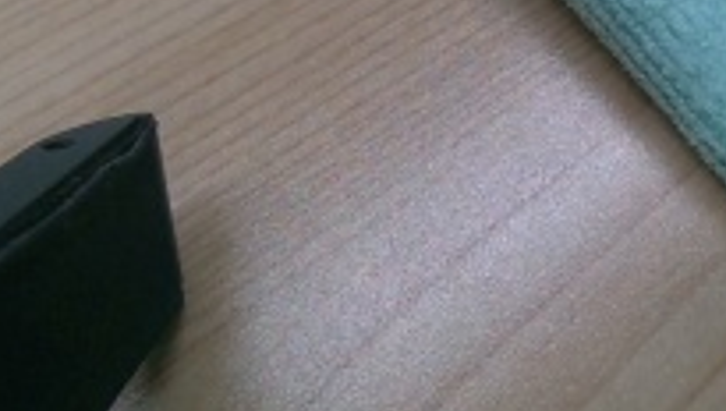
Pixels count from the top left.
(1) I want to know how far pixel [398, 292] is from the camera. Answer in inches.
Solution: 3.8 in.
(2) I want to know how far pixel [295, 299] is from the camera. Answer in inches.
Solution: 3.9 in.
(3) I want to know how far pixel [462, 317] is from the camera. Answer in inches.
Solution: 3.8 in.
